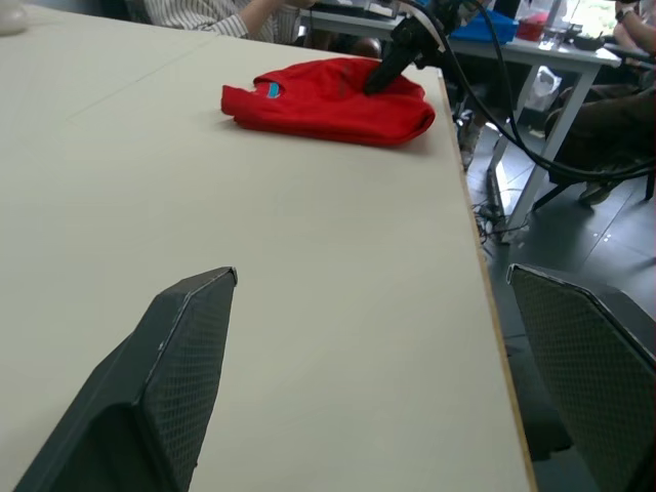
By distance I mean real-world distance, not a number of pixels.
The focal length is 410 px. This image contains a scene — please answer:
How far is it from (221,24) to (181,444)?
96.4 centimetres

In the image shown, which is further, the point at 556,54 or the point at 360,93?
the point at 556,54

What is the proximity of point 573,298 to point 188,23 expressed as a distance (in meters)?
1.025

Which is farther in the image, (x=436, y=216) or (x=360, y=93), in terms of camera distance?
(x=360, y=93)

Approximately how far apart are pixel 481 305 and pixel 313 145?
23.6cm

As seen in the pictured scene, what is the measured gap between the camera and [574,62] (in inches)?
39.52

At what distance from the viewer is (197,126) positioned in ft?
1.342

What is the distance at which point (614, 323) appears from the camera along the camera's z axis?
0.067m

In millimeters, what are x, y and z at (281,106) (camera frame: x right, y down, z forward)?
(-48, -144, 418)

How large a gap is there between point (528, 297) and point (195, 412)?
0.252ft

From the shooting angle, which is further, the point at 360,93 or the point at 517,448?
the point at 360,93

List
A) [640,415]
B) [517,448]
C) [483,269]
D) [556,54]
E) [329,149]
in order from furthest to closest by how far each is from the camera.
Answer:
[556,54]
[329,149]
[483,269]
[517,448]
[640,415]

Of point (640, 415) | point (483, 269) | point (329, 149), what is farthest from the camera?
point (329, 149)

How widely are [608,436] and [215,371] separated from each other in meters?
0.074

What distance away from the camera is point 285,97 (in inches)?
17.26

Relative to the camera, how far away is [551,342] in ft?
0.271

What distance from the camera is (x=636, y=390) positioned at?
6.1 cm

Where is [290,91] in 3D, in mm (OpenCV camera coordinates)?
(-42, -174, 456)

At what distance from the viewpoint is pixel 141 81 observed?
0.501 m

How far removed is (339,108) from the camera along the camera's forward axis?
43.8cm

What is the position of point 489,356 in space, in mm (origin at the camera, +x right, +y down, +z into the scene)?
(87, 60, 214)

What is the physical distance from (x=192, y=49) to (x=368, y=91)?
372 millimetres

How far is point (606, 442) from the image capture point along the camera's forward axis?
68 mm
